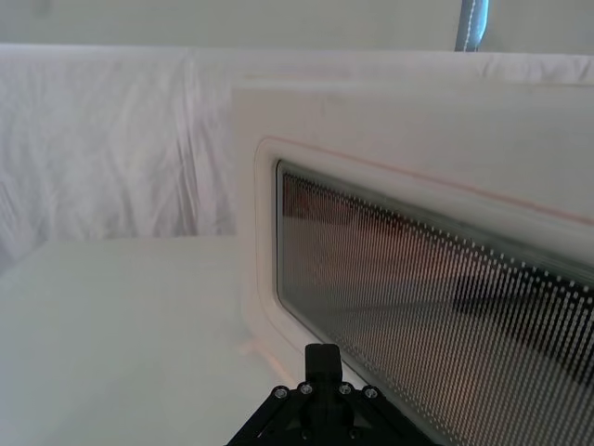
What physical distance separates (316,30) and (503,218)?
2.720 feet

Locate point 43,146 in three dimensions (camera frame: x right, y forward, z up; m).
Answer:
(-0.441, 0.626, 0.133)

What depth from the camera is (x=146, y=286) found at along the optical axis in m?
0.494

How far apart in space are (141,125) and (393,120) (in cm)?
57.4

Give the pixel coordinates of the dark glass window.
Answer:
[427, 289]

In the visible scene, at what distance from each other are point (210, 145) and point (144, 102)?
12.8 centimetres

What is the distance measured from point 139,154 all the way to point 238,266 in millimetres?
287

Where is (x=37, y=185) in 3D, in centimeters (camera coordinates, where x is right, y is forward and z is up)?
(-46.6, 64.8, 6.8)

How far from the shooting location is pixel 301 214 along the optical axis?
0.869ft

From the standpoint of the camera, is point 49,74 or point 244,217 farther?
point 49,74

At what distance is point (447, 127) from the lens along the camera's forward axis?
0.491 feet

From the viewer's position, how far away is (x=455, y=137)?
0.484 ft

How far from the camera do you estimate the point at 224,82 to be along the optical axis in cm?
62.5

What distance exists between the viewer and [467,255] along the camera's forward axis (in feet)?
0.533

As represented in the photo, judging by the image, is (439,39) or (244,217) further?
(439,39)

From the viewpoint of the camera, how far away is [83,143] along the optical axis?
2.078 ft

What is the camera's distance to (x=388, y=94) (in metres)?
0.174

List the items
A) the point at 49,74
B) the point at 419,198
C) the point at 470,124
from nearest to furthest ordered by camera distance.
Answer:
the point at 470,124, the point at 419,198, the point at 49,74
